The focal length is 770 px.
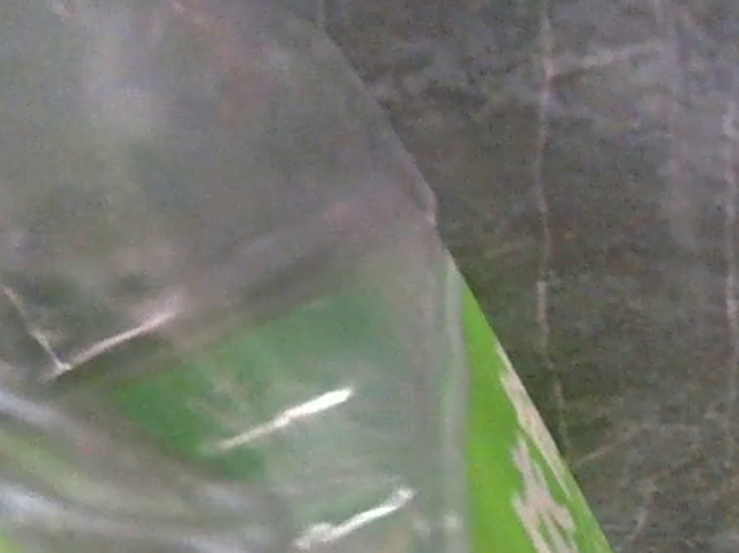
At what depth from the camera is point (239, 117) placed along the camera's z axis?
0.071 metres

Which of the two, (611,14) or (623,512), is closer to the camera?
(611,14)

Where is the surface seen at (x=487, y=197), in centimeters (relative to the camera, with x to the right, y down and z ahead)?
(1.1, -0.7, 7.2)

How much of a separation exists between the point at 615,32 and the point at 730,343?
0.033 metres

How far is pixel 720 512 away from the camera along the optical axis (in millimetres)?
84

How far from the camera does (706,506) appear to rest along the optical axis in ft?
0.276

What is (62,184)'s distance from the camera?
0.074m

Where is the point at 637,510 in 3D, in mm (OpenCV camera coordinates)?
(31, 27, 85)

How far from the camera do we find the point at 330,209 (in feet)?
0.239

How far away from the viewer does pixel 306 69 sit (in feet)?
0.227

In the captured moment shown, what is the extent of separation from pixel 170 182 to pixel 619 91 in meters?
0.041

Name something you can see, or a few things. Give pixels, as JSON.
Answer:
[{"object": "green-labelled bottle", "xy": [288, 518]}]

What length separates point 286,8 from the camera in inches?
2.65

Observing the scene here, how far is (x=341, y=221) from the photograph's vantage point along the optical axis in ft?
0.240

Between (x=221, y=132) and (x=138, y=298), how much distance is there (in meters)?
0.018
